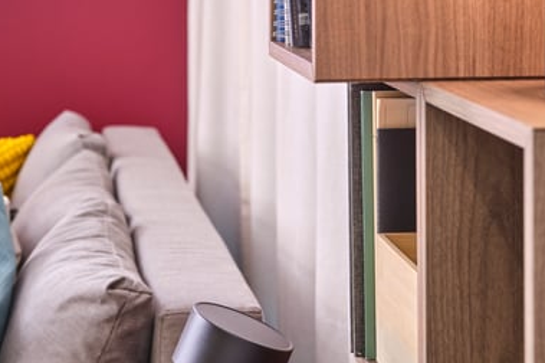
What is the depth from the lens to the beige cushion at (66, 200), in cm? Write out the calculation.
Edges: (13, 228), (109, 170)
Physical size across the view ~ 19.6 cm
Apparent size = sqrt((109 - 13)**2 + (228 - 170)**2) = 112 px
Focal length ~ 1340 px
Depth = focal length * physical size / apparent size = 1340 * 19.6 / 112 = 234.5 cm
